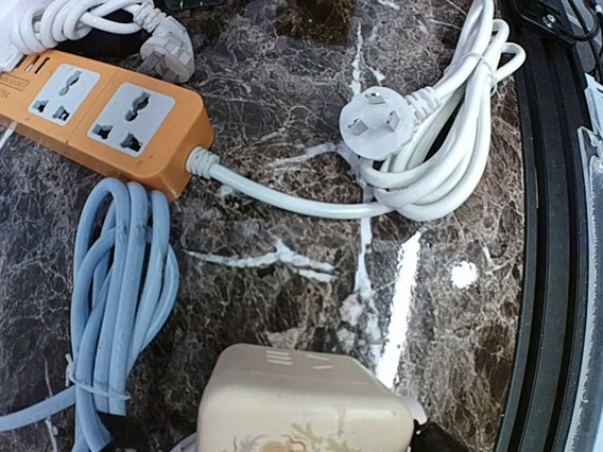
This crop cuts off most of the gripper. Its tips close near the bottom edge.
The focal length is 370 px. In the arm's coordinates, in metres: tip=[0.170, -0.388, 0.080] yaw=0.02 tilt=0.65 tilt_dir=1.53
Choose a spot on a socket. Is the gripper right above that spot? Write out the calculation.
Socket: at (136, 110)
Where the gripper would land: (286, 448)
Gap right in the picture ≈ -0.066 m
Gap up in the picture ≈ 0.134 m
Picture right, in the arm's axes = (cos(yaw), sin(yaw)) = (cos(0.02), sin(0.02)) = (1.000, 0.020)
Picture up, in the arm's axes = (-sin(yaw), cos(yaw)) = (-0.020, 1.000)
Move = gap right × picture right + gap up × picture up = -0.066 × (1.000, 0.020) + 0.134 × (-0.020, 1.000) = (-0.069, 0.133) m
Target = tip + move = (0.170, -0.388) + (-0.069, 0.133) = (0.101, -0.255) m
Distance to move = √((-0.069)² + 0.133²) = 0.150 m
Lined up (within 0.02 m)? 0.150 ≥ 0.02, so no
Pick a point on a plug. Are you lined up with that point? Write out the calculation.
Plug: at (377, 122)
Where the gripper would land: (286, 448)
Gap right in the picture ≈ 0.044 m
Gap up in the picture ≈ 0.122 m
Picture right, in the arm's axes = (cos(yaw), sin(yaw)) = (cos(0.02), sin(0.02)) = (1.000, 0.020)
Picture up, in the arm's axes = (-sin(yaw), cos(yaw)) = (-0.020, 1.000)
Move = gap right × picture right + gap up × picture up = 0.044 × (1.000, 0.020) + 0.122 × (-0.020, 1.000) = (0.042, 0.123) m
Target = tip + move = (0.170, -0.388) + (0.042, 0.123) = (0.212, -0.265) m
Distance to move = √(0.042² + 0.123²) = 0.130 m
Lined up (within 0.02 m)? 0.130 ≥ 0.02, so no
